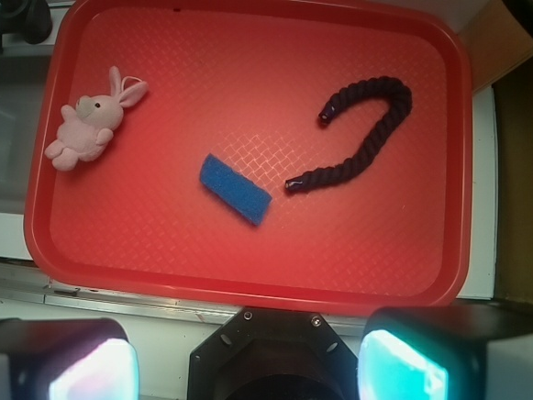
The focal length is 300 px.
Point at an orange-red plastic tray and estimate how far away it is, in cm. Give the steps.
Pixel: (253, 275)
Opposite edges: (36, 144), (470, 162)
Size in the image = sqrt((470 - 36)^2 + (162 - 144)^2) = 434 px
Physical size ≈ 42.3 cm
Depth = focal length * physical size / size in the image = 300 * 42.3 / 434 = 29.2 cm
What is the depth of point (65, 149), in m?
0.27
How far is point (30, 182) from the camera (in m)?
0.28
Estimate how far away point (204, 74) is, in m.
0.30
